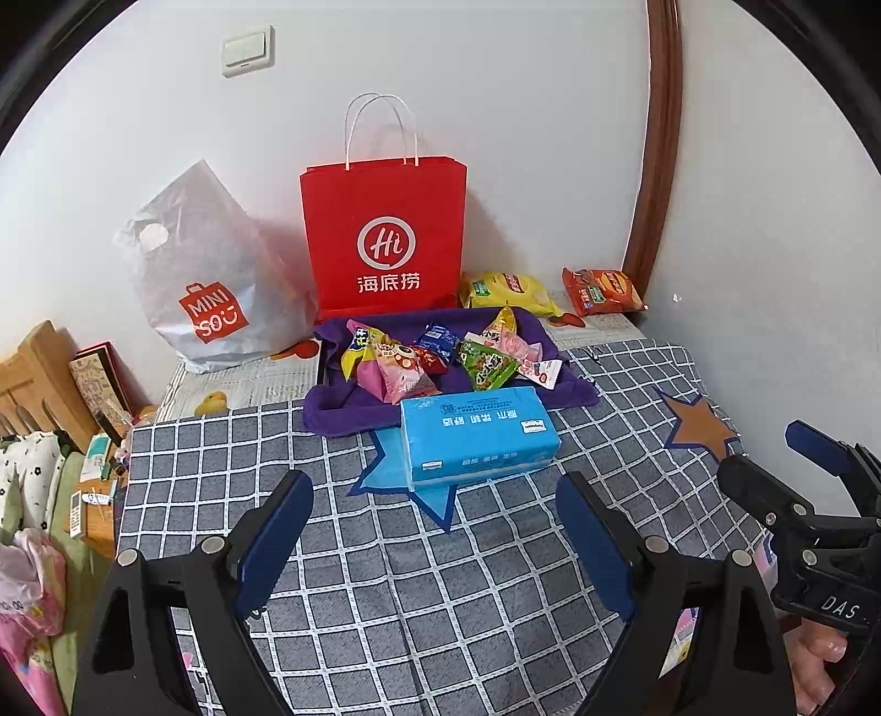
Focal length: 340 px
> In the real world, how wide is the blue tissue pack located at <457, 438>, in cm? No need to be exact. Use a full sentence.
The width of the blue tissue pack located at <457, 438> is 9 centimetres.
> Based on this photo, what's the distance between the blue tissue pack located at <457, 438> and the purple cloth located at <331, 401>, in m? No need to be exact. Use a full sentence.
The 3D distance between the blue tissue pack located at <457, 438> and the purple cloth located at <331, 401> comes to 0.17 metres.
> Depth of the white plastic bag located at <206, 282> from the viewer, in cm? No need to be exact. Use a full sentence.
The white plastic bag located at <206, 282> lies at roughly 37 centimetres from the camera.
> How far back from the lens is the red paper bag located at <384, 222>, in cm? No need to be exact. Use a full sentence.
The red paper bag located at <384, 222> lies at roughly 43 centimetres from the camera.
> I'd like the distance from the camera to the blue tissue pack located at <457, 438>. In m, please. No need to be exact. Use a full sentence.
The estimated depth of the blue tissue pack located at <457, 438> from the camera is 0.32 metres.
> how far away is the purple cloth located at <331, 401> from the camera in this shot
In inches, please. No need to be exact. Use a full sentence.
Relative to the camera, the purple cloth located at <331, 401> sits at a depth of 16 inches.
